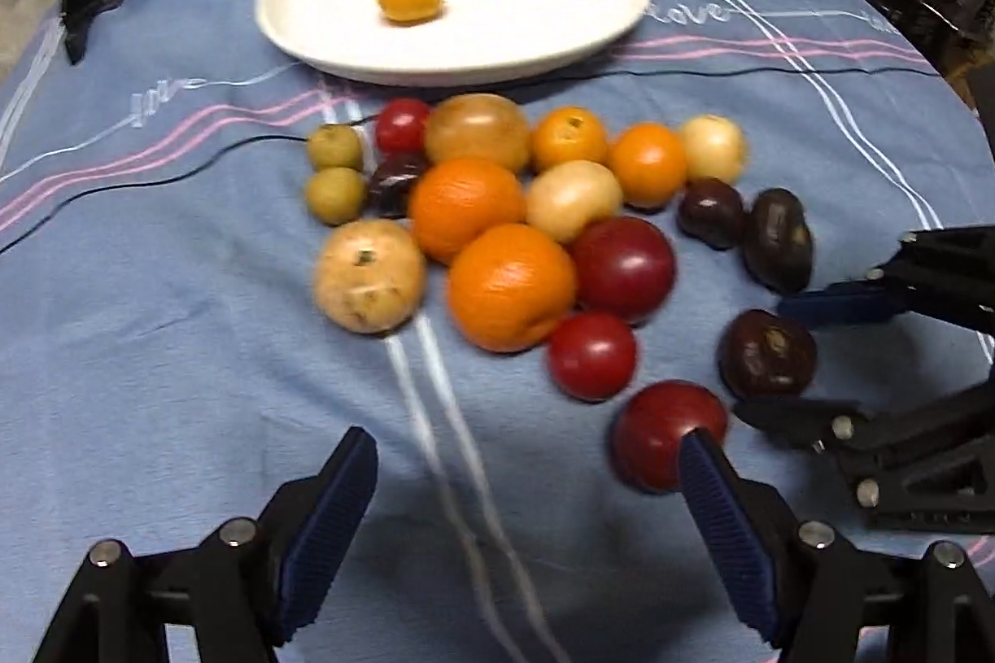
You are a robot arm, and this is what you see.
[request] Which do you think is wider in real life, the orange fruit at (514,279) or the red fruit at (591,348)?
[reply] the orange fruit
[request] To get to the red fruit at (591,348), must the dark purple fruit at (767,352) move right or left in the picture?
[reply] left
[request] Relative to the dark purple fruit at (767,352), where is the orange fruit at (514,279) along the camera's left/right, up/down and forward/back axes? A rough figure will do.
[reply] 97 mm to the left, then 27 mm up, then 11 mm back
